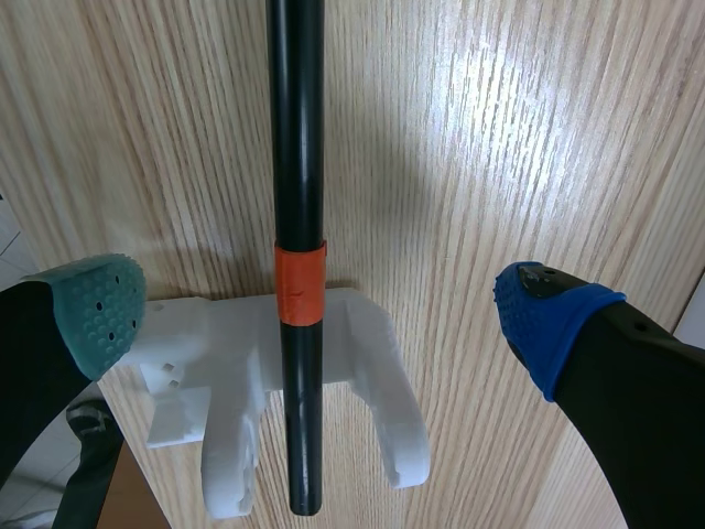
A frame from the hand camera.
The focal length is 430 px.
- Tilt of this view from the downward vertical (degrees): 35
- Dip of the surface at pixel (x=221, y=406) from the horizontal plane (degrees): 89
